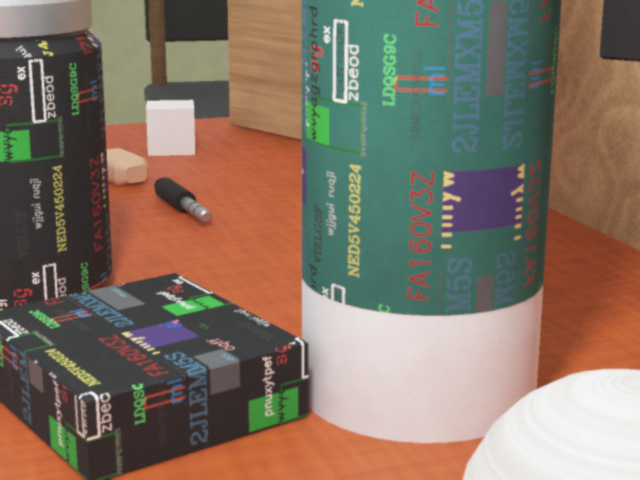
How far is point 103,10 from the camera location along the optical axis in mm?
3867

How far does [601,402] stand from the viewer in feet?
0.706

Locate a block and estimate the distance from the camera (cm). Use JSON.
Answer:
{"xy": [170, 127], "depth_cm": 70.6}

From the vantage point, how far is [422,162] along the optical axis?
318 millimetres

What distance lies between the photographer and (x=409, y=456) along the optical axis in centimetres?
33.4

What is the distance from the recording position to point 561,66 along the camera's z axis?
1.882 feet

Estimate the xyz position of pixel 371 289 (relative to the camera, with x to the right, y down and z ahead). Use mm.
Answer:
(15, 14, 333)

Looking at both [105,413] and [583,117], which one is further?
[583,117]

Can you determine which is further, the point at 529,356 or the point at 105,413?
the point at 529,356

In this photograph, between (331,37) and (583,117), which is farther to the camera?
(583,117)

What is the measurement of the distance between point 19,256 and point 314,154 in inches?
5.79

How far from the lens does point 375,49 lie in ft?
1.028

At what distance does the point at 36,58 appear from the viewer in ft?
1.361

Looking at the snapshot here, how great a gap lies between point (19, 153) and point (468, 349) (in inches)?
7.29

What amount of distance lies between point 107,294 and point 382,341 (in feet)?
0.345

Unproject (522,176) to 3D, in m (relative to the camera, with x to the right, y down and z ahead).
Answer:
(0.057, -0.018, 0.329)

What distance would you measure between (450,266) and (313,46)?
0.074 meters

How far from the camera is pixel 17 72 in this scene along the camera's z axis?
413 millimetres
